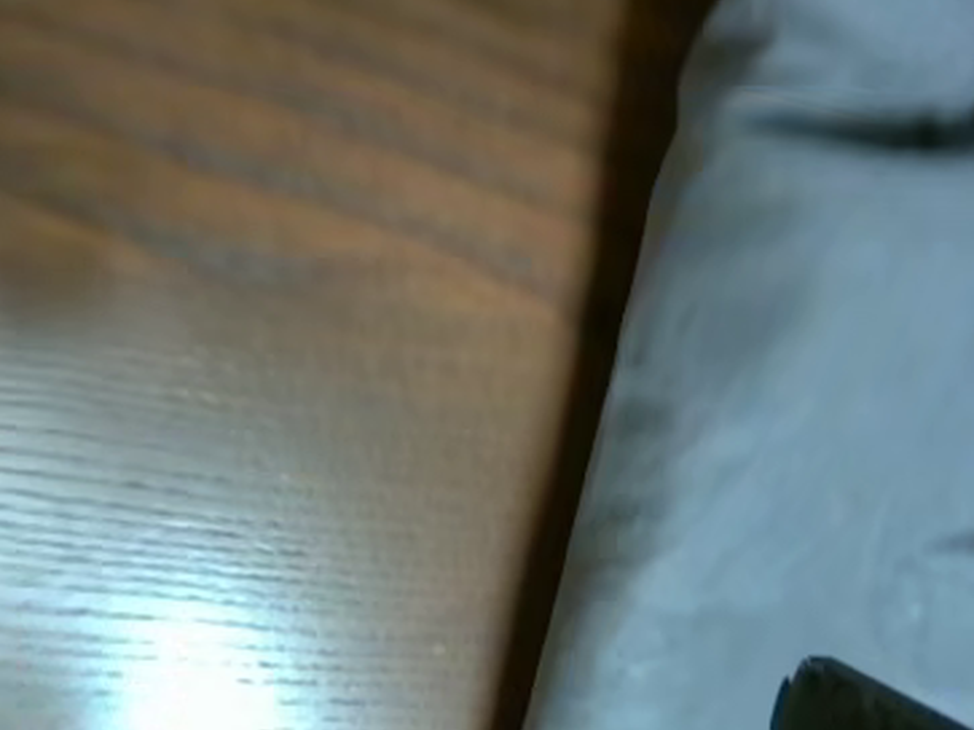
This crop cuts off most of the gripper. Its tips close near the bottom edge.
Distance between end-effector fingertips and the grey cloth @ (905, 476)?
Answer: 18.5 centimeters
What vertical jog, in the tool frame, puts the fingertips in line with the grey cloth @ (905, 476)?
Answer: down 4.1 centimeters
